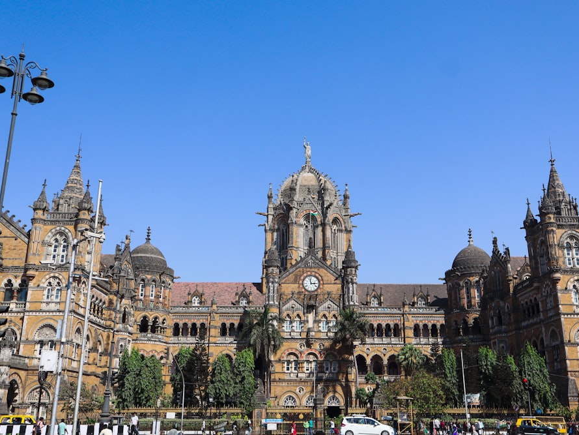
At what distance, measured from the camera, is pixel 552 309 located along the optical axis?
58.3 metres

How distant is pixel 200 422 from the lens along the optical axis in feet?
163

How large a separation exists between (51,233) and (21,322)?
31.3 ft

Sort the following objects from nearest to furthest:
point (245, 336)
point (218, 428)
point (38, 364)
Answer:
point (218, 428)
point (38, 364)
point (245, 336)

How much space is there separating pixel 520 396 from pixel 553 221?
740 inches

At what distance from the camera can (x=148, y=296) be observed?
76.8 m

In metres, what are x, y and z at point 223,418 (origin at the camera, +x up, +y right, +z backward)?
(-17.63, -5.83, -50.76)

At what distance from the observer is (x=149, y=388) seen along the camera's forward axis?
60517 mm

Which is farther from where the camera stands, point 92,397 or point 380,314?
point 380,314

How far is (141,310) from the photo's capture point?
2948 inches

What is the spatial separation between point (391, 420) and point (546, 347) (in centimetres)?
2295

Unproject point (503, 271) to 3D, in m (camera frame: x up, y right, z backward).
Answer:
(-6.66, 26.38, -70.22)

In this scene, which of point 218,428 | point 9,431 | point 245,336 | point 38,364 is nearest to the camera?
point 9,431

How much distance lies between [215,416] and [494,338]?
36408 mm

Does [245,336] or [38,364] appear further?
[245,336]

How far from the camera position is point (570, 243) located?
60.5 metres

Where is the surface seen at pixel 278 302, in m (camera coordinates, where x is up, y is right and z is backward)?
(-11.11, -1.44, -75.56)

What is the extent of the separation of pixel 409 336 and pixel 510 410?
77.4 ft

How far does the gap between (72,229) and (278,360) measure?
29087 mm

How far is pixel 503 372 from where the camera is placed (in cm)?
5626

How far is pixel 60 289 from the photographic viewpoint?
2363 inches

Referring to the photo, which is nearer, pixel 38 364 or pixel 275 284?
pixel 38 364

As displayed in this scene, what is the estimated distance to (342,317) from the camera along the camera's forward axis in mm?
69232
